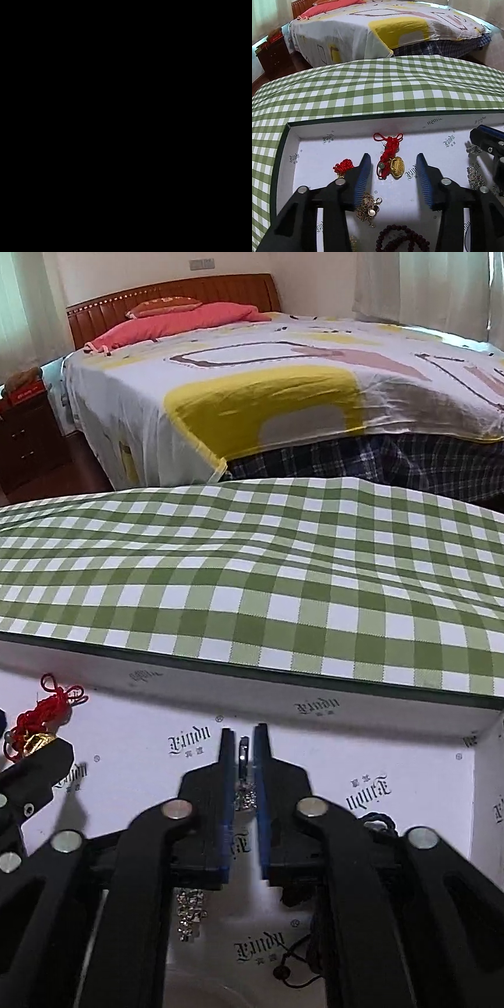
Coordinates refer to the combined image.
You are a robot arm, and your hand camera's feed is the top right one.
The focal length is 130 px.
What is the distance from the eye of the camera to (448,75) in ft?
0.817

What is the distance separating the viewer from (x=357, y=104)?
7.35 inches

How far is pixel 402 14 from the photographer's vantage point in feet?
1.159

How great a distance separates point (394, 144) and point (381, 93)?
0.273ft

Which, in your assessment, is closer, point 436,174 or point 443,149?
point 436,174

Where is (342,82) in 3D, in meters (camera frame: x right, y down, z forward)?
(-0.065, -0.076, 0.222)

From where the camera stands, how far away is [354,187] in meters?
0.071

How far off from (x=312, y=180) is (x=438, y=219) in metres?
0.144

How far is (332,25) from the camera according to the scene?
346 mm

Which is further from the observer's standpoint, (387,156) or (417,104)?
(417,104)

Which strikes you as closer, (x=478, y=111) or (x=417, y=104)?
(x=478, y=111)

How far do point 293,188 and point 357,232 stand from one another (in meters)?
0.091

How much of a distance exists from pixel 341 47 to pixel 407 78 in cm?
29.9

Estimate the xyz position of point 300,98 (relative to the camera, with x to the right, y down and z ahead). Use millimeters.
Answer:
(-146, -50, 210)

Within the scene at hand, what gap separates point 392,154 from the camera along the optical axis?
0.132 metres

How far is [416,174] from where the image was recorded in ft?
0.414

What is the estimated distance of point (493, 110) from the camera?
0.123 metres
